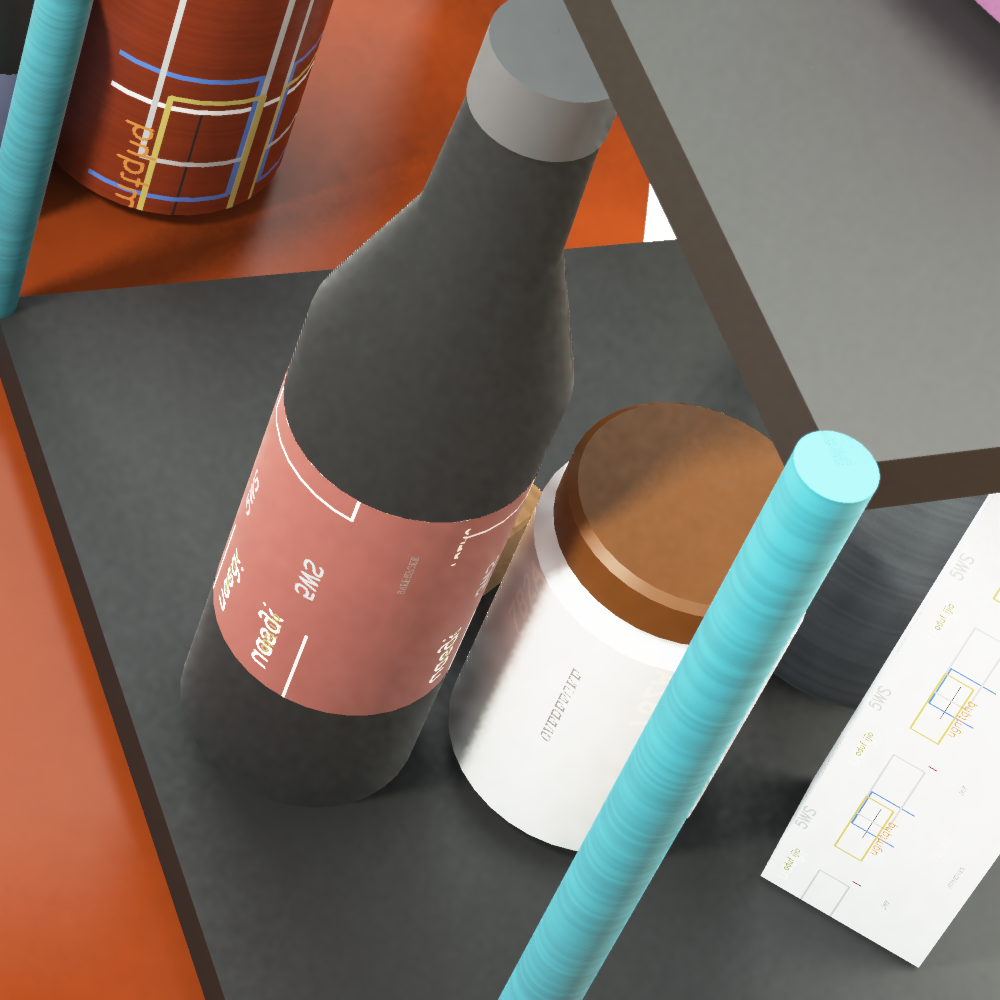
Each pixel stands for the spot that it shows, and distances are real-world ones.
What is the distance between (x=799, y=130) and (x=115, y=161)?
412 millimetres

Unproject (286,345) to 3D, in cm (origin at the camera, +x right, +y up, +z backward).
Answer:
(-5.7, 4.1, -92.2)

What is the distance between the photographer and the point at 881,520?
33.27 inches

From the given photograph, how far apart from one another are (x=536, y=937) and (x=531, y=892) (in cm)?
22.2

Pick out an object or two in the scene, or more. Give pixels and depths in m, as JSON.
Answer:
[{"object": "bottle", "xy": [404, 440], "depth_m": 0.727}]

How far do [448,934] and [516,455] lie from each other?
142 millimetres

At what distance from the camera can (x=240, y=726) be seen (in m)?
0.817

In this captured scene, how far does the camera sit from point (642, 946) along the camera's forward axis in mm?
835

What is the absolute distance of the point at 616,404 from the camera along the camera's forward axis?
3.090ft

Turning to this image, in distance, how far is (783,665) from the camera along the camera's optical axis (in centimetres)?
89.5

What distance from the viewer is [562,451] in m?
0.926

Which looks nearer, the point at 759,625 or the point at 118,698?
the point at 759,625

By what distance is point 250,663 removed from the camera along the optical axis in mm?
801

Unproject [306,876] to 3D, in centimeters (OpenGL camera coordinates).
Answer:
(-4.6, -9.0, -82.1)

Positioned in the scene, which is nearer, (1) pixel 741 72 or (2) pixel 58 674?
(1) pixel 741 72

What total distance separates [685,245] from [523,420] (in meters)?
0.187

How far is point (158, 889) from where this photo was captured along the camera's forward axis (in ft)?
2.701

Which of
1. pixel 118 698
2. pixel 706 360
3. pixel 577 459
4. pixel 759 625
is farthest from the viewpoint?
pixel 706 360
